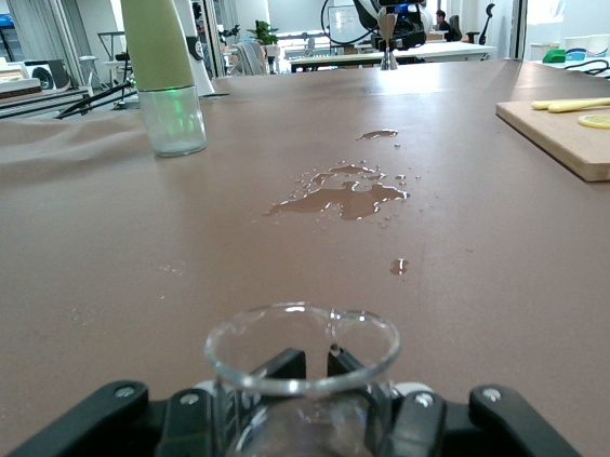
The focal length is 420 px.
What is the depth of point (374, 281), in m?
0.238
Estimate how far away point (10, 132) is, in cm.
70.1
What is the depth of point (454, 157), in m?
0.454
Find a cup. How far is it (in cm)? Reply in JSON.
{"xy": [304, 386], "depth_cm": 11.2}
